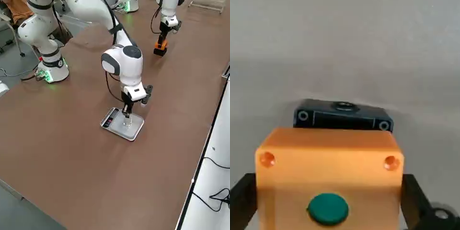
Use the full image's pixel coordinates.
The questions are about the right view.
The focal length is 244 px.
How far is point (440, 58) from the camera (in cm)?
19.4
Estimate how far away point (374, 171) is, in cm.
12.6
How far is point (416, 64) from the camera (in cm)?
19.5
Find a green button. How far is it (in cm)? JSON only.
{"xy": [327, 209], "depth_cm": 12.9}
